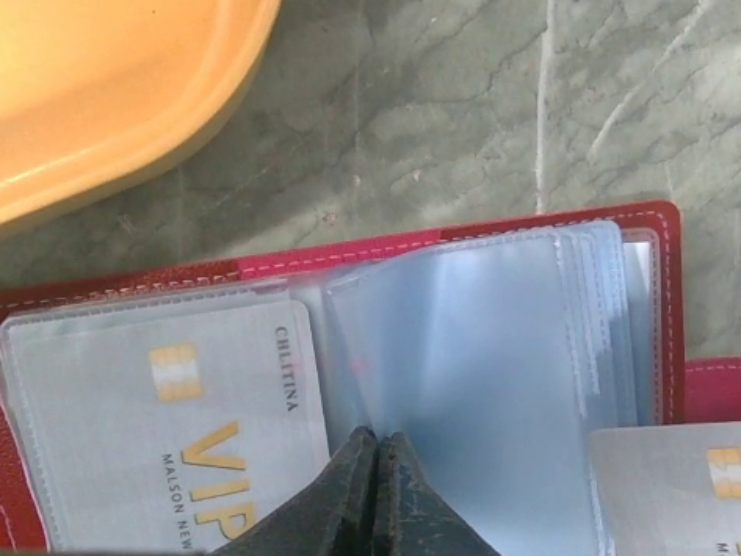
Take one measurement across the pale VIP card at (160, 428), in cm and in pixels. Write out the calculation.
Actual span ≈ 6.1 cm
Edge pixels: (17, 434), (324, 423)
Apparent span = √((324 - 17)² + (434 - 423)²) = 307 px
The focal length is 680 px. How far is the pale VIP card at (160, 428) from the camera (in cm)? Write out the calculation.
Distance = focal length × actual span / apparent span = 680 × 6.1 / 307 = 13.5 cm
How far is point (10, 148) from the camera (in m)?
0.123
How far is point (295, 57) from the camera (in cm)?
13.4
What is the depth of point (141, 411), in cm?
13.5
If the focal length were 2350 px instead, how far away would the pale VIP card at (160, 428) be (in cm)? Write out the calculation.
Distance = focal length × actual span / apparent span = 2350 × 6.1 / 307 = 46.7 cm
